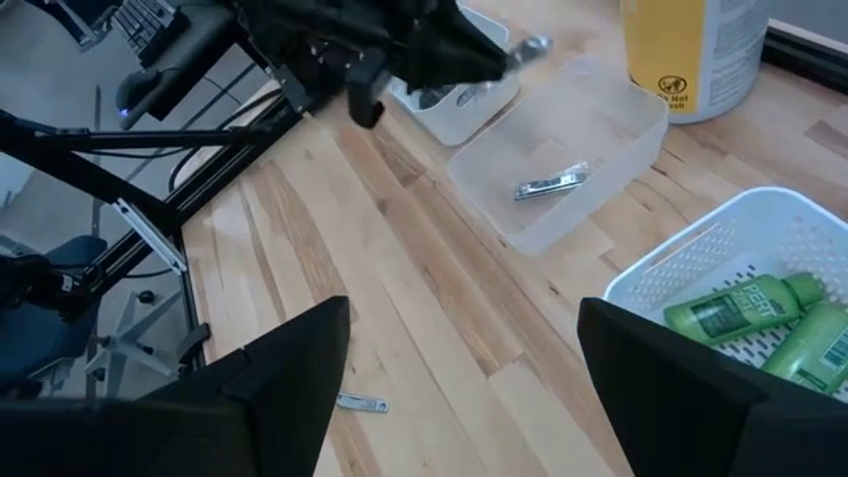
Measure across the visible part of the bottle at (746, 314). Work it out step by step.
Actual size: about 3.4 cm
Edge pixels: (737, 285), (752, 331)
Size in pixels = sqrt((752 - 737)^2 + (331 - 285)^2) = 48 px
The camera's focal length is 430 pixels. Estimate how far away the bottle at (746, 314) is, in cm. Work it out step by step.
Depth = focal length * actual size / size in pixels = 430 * 3.4 / 48 = 30.5 cm
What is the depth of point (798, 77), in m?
0.396
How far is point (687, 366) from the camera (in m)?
0.069
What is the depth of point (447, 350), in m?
0.437
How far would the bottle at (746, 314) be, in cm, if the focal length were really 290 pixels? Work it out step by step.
Depth = focal length * actual size / size in pixels = 290 * 3.4 / 48 = 20.5 cm
